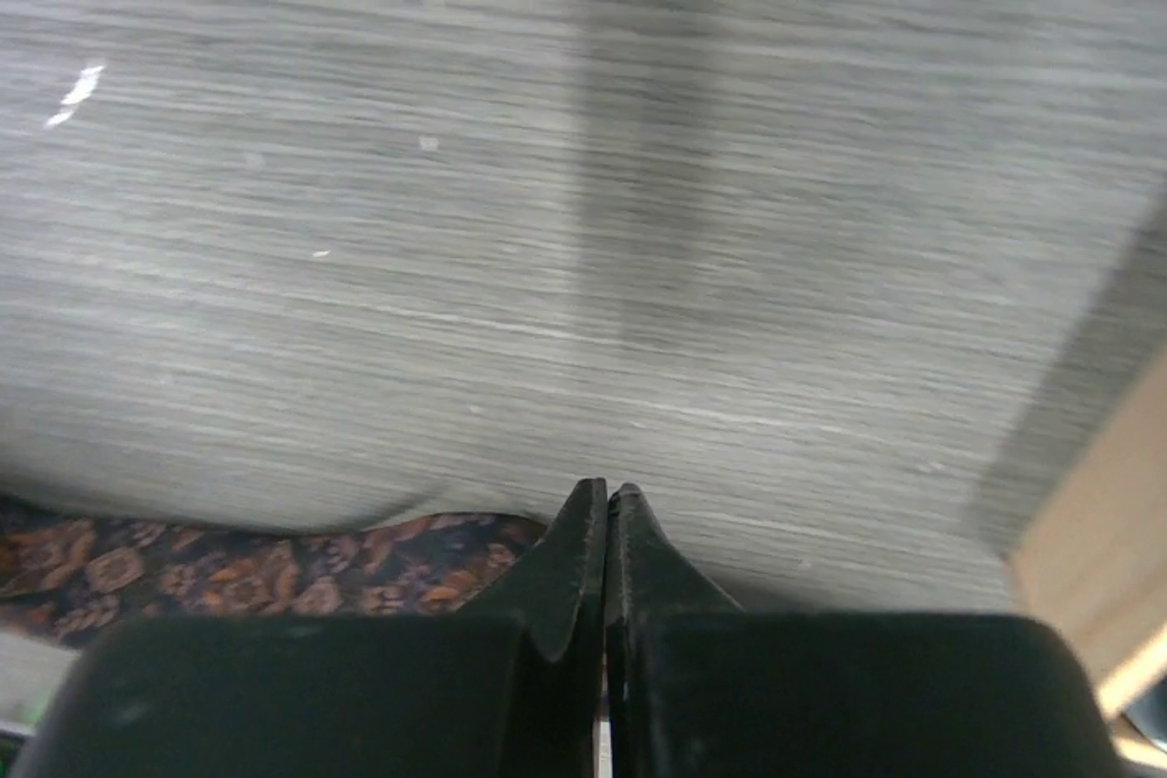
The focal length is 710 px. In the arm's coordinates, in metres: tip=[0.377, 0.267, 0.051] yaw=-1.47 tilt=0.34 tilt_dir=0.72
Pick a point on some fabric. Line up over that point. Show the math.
Fabric: at (43, 574)
Spot straight below the gripper: (634, 397)
Offset right in the image ≈ -0.197 m
Offset up in the image ≈ -0.084 m
Image right, in the arm's axes = (cos(yaw), sin(yaw)) = (cos(-1.47), sin(-1.47)) = (0.101, -0.995)
Image up, in the arm's axes = (-sin(yaw), cos(yaw)) = (0.995, 0.101)
Move = offset right × image right + offset up × image up = -0.197 × (0.101, -0.995) + (-0.084) × (0.995, 0.101) = (-0.103, 0.188) m
Goal = tip + move = (0.377, 0.267) + (-0.103, 0.188) = (0.274, 0.455) m
Length of the move = √((-0.103)² + 0.188²) = 0.214 m
Lined up before moving (within 0.02 m)? 0.214 ≥ 0.02, so no
